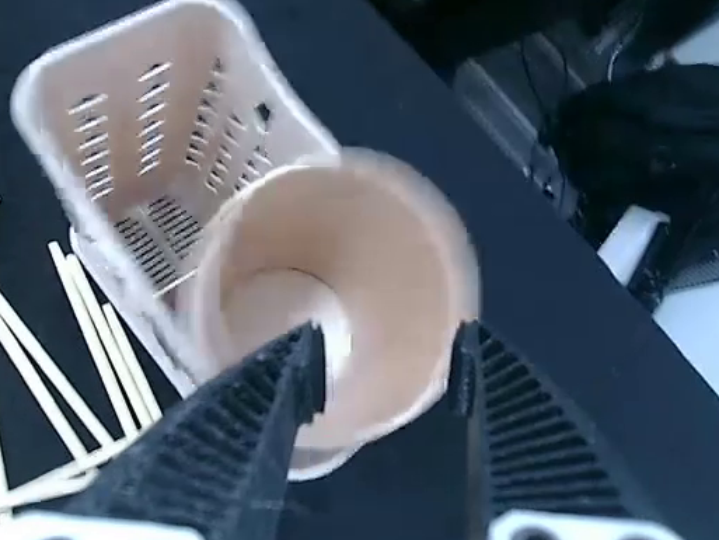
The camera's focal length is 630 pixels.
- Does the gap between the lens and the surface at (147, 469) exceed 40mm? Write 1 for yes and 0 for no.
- 1
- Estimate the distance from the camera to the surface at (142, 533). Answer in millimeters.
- ~78mm
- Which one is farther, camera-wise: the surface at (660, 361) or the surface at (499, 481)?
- the surface at (660, 361)
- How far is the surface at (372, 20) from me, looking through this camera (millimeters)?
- ~403mm
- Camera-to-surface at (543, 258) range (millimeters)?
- ~420mm
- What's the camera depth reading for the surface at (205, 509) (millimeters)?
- ~86mm
